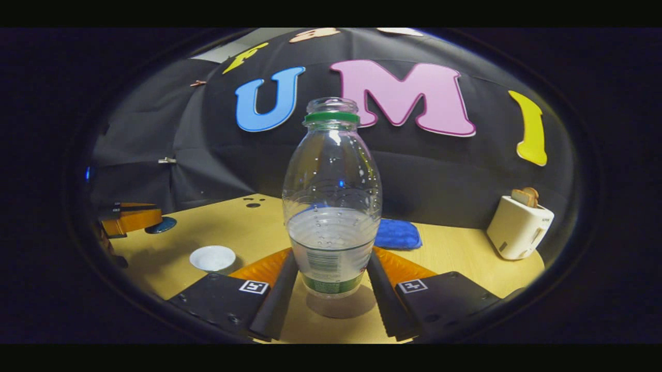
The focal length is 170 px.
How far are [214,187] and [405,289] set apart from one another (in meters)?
0.779

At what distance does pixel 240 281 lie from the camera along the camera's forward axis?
7.6 centimetres

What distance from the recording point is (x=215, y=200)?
0.644 metres

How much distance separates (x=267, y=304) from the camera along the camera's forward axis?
0.214 ft

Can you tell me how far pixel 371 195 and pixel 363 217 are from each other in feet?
0.050

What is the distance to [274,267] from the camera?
0.108 metres

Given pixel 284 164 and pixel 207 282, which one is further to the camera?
pixel 284 164

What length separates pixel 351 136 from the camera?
0.306ft

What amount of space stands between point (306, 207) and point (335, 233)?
0.92 inches

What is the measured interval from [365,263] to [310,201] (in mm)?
72

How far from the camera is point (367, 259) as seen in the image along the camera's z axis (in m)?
0.120

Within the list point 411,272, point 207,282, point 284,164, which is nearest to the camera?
point 207,282

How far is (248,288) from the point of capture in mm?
71

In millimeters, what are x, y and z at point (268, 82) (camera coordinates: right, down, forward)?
(-246, -569, 515)

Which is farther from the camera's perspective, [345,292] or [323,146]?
[345,292]

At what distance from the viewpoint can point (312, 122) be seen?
0.296 ft

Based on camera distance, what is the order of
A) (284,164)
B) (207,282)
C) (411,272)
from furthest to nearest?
(284,164) > (411,272) > (207,282)

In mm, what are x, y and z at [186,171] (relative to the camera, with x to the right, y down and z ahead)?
(-645, -162, 570)

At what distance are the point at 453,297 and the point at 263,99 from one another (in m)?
0.789

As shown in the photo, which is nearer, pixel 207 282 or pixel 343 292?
pixel 207 282

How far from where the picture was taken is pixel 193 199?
61.5 centimetres

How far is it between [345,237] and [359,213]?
0.060ft

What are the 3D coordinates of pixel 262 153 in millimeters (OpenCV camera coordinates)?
(-252, -218, 616)
